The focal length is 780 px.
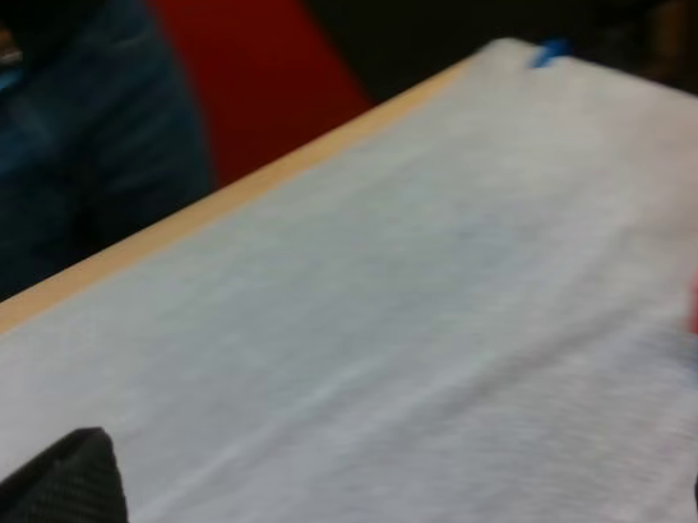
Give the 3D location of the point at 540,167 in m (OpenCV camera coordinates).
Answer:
(0.150, -0.073, 0.608)

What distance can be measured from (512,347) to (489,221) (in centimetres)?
12.5

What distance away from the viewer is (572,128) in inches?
25.25

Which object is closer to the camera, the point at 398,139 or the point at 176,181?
the point at 398,139

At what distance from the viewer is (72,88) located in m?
0.659

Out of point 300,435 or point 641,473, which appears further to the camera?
point 300,435

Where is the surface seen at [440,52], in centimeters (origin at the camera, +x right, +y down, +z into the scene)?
(13.9, -31.6, 118.9)

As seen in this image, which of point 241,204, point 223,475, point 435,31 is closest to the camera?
point 223,475

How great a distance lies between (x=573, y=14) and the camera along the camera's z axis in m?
1.216

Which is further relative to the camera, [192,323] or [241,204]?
[241,204]

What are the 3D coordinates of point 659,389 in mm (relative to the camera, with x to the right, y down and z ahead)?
(175, 72, 435)

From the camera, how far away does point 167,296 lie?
561mm

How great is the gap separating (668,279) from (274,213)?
292 mm

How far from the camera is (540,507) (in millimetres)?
393

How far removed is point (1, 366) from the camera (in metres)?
0.535

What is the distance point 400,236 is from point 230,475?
0.219m

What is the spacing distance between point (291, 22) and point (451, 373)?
2.254 ft

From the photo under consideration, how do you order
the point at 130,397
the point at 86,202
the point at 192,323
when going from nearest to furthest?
the point at 130,397
the point at 192,323
the point at 86,202

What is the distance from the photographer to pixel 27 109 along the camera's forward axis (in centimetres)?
64.0

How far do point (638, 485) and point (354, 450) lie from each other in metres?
0.151

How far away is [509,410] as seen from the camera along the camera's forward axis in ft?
1.448

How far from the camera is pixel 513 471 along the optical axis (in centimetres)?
41.1

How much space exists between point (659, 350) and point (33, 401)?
0.391 meters
